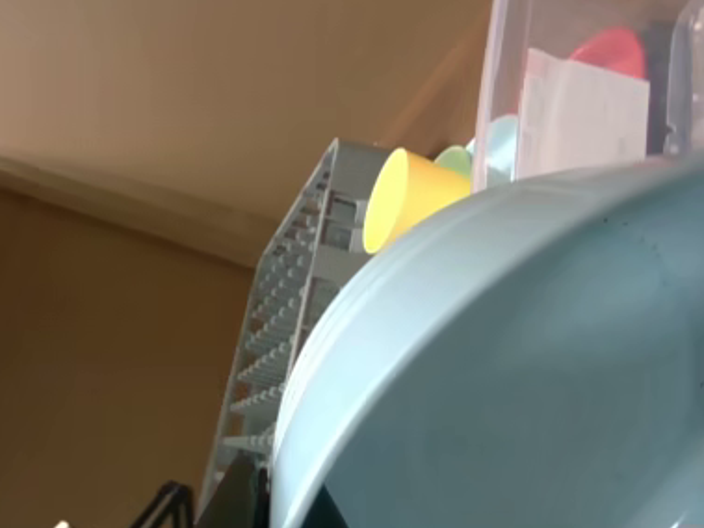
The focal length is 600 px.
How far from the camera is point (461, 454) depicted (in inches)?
4.89

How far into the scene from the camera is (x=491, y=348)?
0.12 meters

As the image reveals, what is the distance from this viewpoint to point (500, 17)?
0.957ft

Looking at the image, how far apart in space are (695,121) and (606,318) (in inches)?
8.65

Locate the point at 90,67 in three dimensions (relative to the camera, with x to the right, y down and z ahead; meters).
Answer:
(-0.369, -0.277, 0.806)

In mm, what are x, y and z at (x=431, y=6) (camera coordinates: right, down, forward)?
(81, -269, 643)

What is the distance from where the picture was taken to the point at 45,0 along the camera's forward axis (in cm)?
69.3

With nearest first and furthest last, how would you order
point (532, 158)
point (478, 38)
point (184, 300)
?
point (532, 158) → point (478, 38) → point (184, 300)

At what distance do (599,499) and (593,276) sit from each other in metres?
0.05

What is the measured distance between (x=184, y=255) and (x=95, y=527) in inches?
20.65

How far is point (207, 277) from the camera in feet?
3.94

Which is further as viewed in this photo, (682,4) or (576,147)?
(682,4)

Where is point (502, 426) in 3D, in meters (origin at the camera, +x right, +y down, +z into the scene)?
(0.030, 0.033, 0.126)

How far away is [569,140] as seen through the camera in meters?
0.28

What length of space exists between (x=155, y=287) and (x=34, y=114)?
15.40 inches

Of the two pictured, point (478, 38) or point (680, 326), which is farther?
point (478, 38)

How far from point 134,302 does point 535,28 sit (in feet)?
3.27

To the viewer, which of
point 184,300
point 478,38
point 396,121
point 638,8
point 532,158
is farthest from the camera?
point 184,300

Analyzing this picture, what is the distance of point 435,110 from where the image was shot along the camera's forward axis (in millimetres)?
684

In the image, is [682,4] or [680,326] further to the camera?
[682,4]

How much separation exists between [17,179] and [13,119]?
0.576 feet

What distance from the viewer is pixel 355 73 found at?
2.482ft

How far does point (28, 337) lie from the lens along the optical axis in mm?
1031
